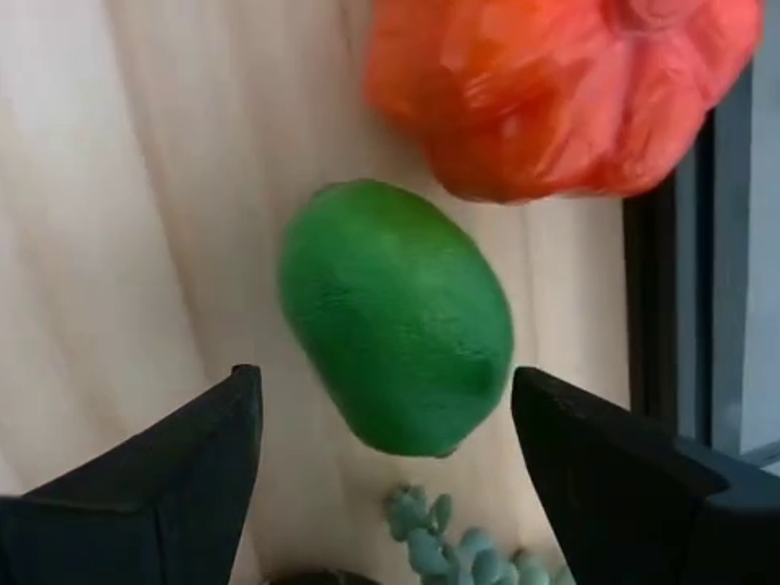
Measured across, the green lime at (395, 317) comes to 1.7 inches.
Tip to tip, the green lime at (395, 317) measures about 2.4 inches.
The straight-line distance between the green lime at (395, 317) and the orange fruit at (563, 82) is 2.0 inches.
